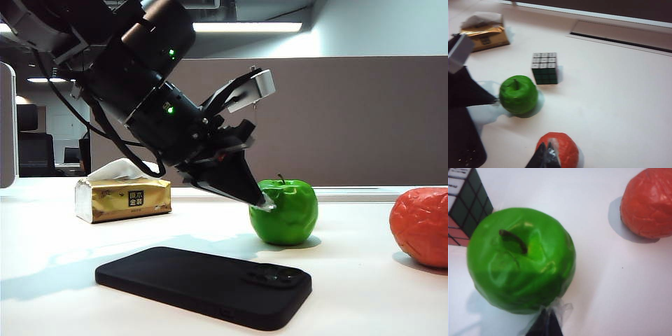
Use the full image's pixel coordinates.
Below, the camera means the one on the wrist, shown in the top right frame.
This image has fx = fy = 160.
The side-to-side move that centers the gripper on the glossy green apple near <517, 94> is 8.0 centimetres to the left.
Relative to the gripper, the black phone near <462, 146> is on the left.
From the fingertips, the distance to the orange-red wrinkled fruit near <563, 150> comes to 15.3 centimetres.
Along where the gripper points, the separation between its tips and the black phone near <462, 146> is 13.2 centimetres.
